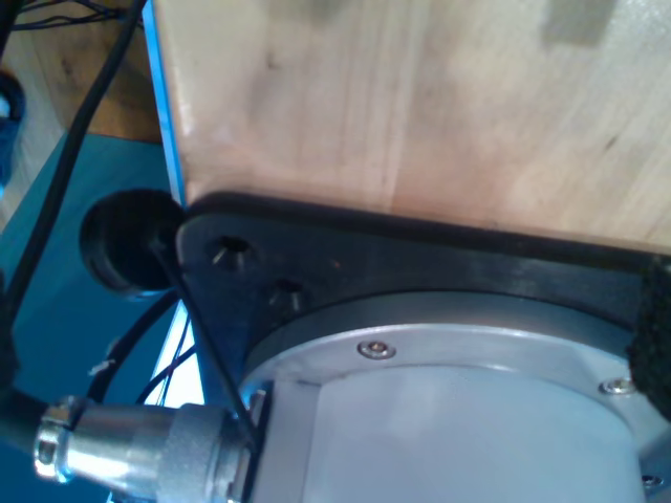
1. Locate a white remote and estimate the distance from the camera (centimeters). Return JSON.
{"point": null, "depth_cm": null}
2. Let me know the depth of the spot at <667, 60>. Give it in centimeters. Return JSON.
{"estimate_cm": 9.5}
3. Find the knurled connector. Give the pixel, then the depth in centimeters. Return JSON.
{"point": [137, 445], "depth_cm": 14.8}
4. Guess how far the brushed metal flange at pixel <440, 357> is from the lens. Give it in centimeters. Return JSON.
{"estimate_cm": 13.9}
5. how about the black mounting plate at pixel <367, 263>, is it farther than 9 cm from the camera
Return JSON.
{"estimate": true}
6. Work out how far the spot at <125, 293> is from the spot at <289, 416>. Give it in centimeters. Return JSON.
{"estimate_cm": 4.6}
